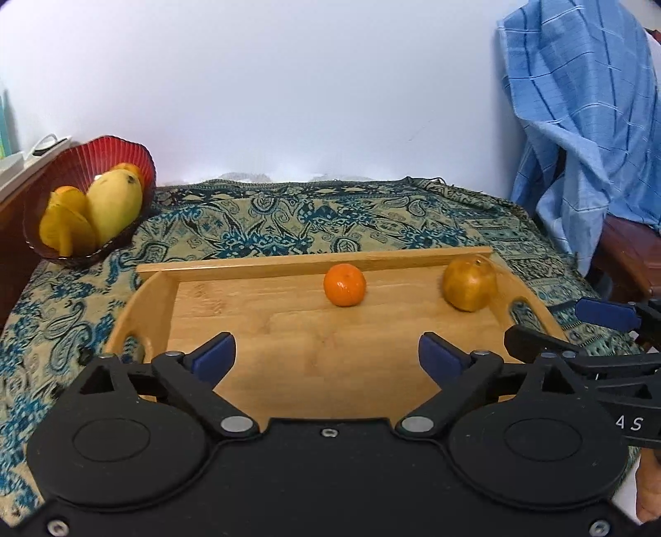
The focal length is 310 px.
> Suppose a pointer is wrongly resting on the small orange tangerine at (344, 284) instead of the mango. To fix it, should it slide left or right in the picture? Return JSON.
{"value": "left"}
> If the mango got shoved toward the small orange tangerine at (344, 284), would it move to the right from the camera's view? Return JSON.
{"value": "yes"}
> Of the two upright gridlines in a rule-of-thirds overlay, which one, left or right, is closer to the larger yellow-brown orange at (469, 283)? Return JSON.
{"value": "right"}
